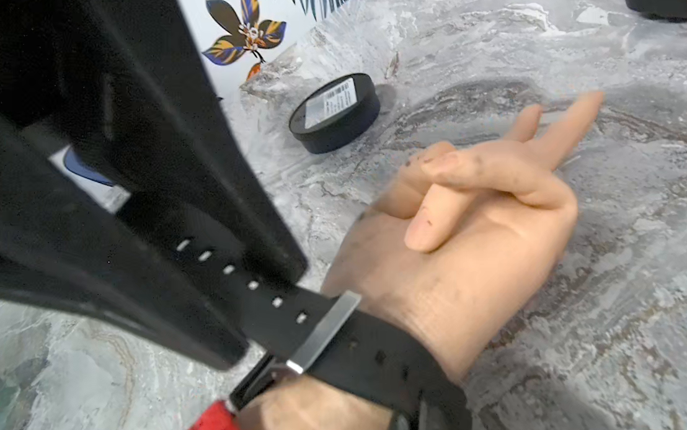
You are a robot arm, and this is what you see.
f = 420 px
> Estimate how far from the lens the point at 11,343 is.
That's 37.0 centimetres.
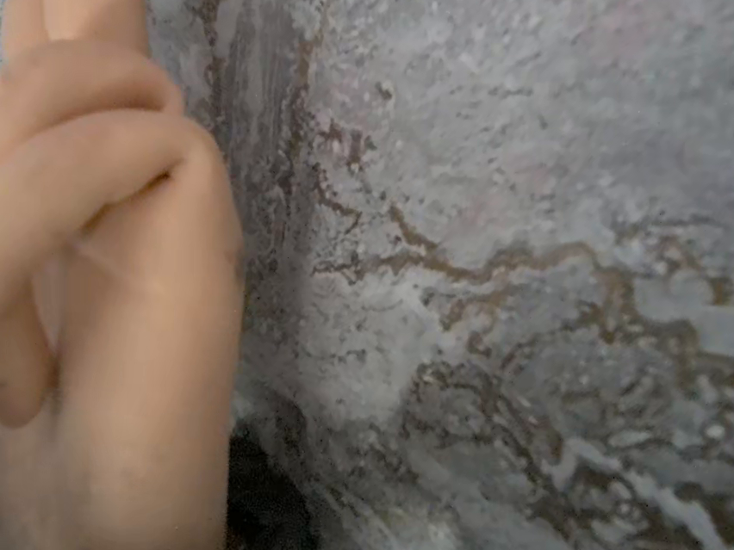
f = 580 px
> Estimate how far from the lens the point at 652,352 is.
That's 8.4 centimetres.
